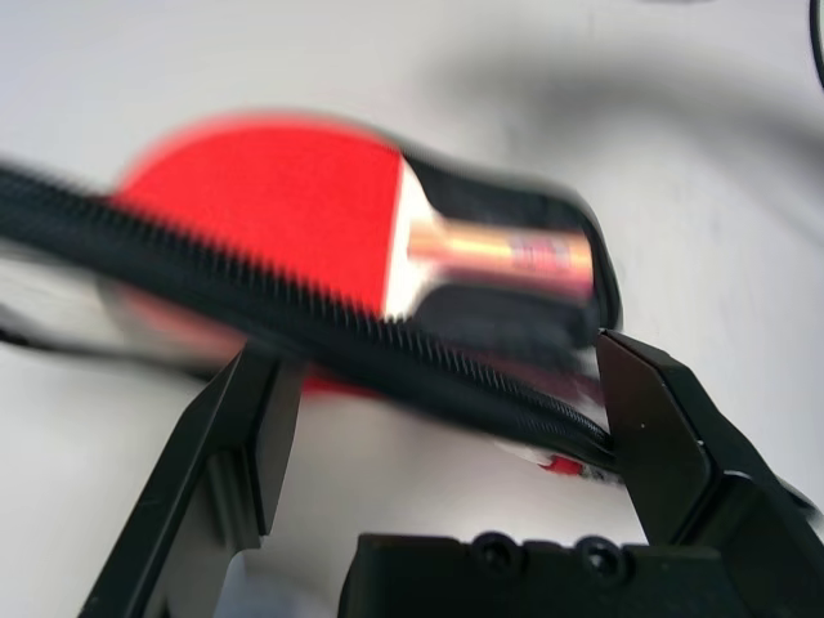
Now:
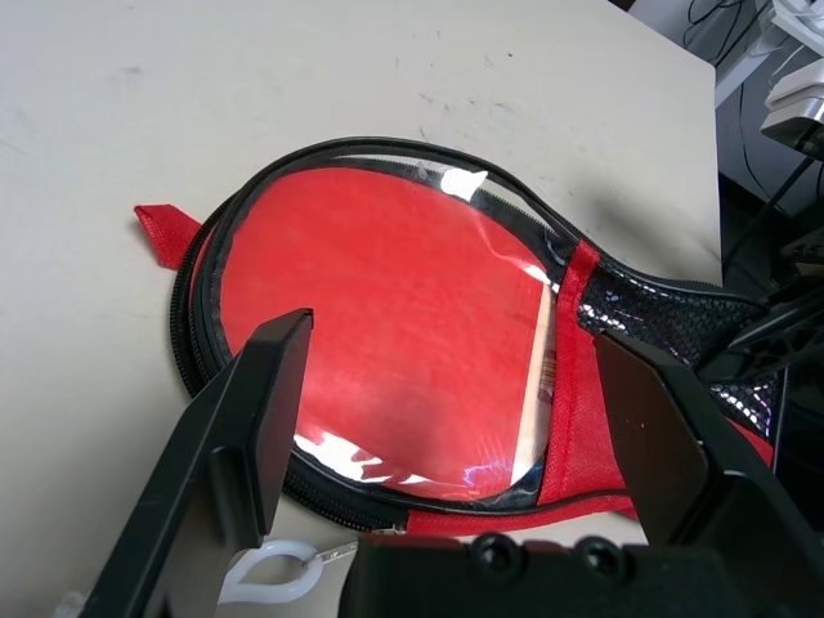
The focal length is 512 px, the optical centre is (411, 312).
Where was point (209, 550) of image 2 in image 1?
on the gripper
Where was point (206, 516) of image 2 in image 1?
on the gripper
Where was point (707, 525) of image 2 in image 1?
on the gripper
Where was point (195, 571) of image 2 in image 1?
on the gripper
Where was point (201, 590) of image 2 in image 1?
on the gripper
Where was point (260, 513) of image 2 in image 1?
on the gripper
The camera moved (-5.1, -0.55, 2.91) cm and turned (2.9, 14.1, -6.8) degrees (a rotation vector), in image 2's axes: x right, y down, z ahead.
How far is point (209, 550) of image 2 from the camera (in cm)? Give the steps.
Match in image 1: it moves with the camera, so can't triangulate
Depth by eye ≈ 7.7 cm
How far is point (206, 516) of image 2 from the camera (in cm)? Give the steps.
Match in image 1: it moves with the camera, so can't triangulate
Depth by eye ≈ 7.5 cm
